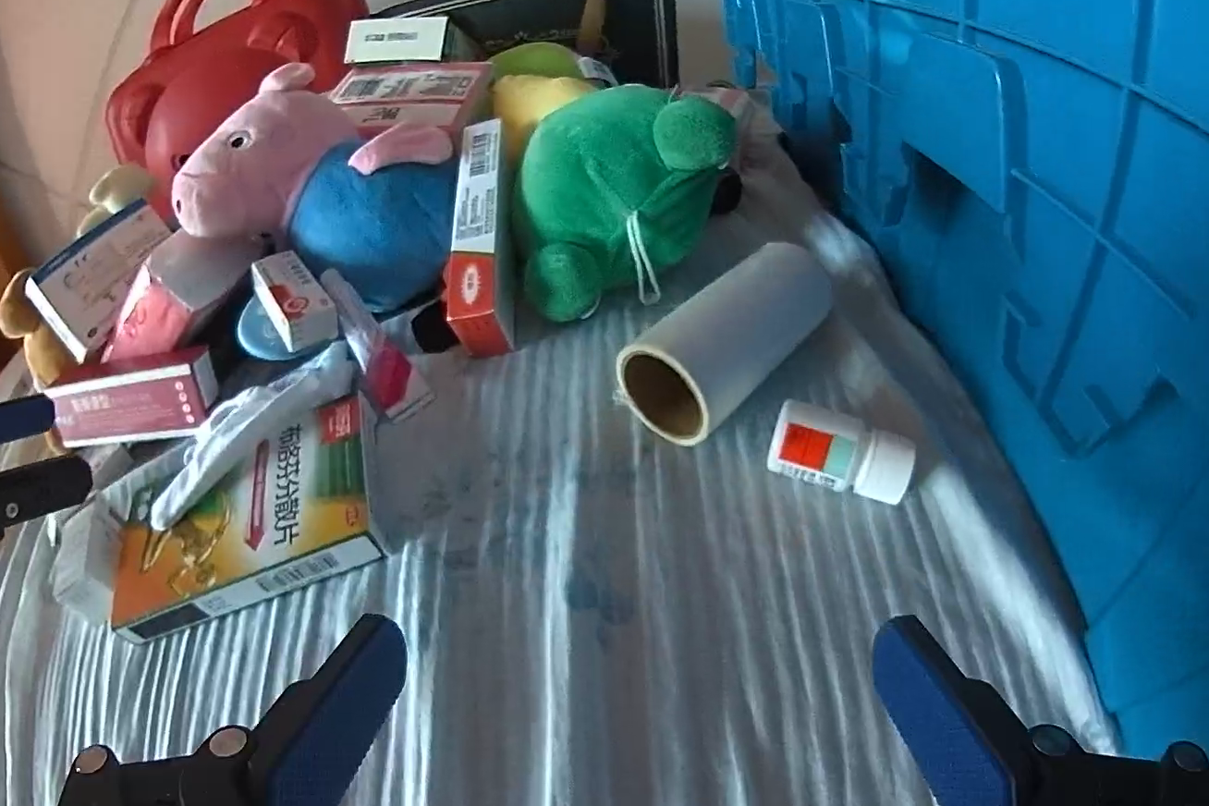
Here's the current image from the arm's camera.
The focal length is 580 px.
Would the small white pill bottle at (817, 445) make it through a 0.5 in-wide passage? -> no
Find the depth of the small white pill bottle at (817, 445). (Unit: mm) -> 191 mm
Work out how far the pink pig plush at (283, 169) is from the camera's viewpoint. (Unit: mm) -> 228 mm
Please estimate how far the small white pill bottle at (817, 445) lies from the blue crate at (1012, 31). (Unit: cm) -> 14.5 cm
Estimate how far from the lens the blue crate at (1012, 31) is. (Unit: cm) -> 8.5 cm
